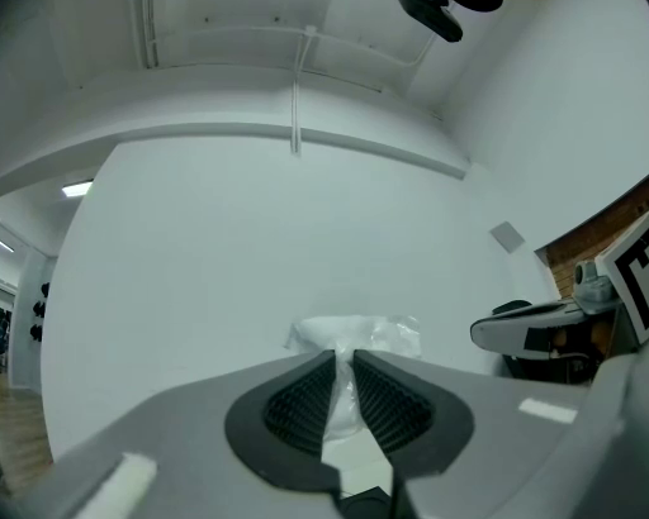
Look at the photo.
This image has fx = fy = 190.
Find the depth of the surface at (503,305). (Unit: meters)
0.70 m.
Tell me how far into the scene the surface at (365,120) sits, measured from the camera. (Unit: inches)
42 in.
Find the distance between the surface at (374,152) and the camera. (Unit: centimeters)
101 cm.
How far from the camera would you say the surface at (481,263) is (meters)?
0.85 m.
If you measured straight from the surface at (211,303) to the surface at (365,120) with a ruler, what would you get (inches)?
51 in.
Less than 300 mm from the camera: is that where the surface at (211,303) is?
No.
